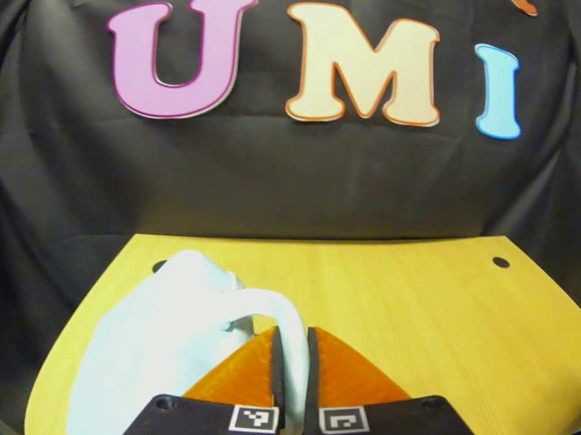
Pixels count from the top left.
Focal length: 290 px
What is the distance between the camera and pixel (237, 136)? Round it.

21 inches.

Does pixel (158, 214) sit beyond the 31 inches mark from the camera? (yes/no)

No.

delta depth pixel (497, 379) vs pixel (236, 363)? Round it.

8 inches.

